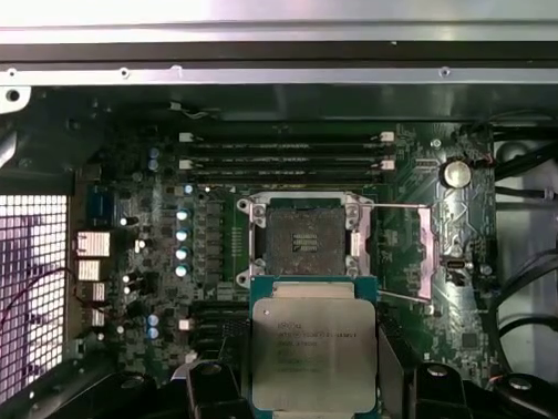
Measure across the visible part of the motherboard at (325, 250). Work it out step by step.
Actual size: about 30.0 cm
Edge pixels: (78, 249), (495, 252)
Size in pixels = sqrt((495 - 78)^2 + (252 - 249)^2) = 417 px
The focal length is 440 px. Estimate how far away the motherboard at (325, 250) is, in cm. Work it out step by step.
Depth = focal length * actual size / size in pixels = 440 * 30.0 / 417 = 31.7 cm
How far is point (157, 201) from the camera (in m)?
0.334
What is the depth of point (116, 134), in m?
0.339
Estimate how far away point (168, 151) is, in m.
0.337
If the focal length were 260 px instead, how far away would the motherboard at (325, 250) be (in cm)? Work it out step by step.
Depth = focal length * actual size / size in pixels = 260 * 30.0 / 417 = 18.7 cm
